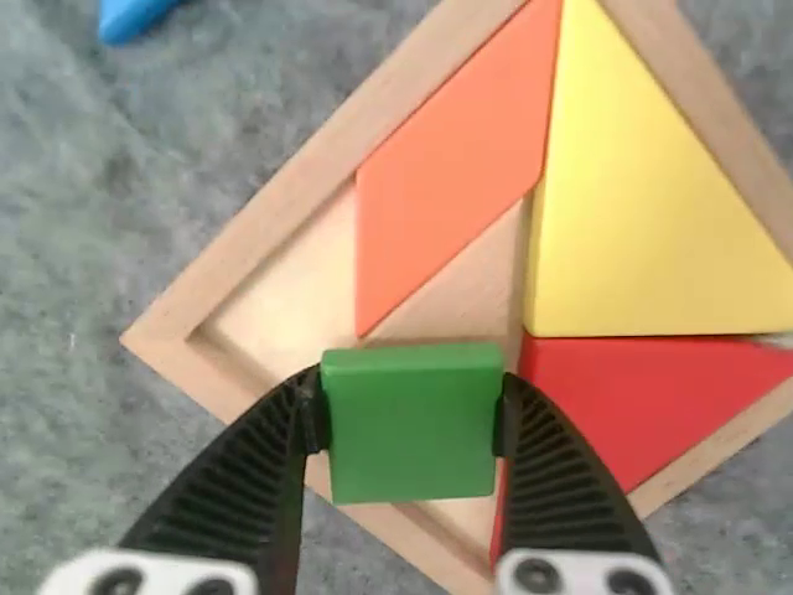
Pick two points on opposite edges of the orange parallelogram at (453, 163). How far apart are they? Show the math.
Real span ≈ 2.6 cm
Endpoints: (410, 118), (503, 214)
Span in pixels = √((503 − 410)² + (214 − 118)²) = 134 px
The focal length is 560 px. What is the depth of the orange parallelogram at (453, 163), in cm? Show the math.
Depth = focal length × real span / span in pixels = 560 × 2.6 / 134 = 10.9 cm
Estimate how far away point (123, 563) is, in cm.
7.2
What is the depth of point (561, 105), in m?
0.105
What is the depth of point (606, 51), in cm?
10.2
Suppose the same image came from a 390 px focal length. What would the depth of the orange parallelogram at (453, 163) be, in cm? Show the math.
Depth = focal length × real span / span in pixels = 390 × 2.6 / 134 = 7.6 cm
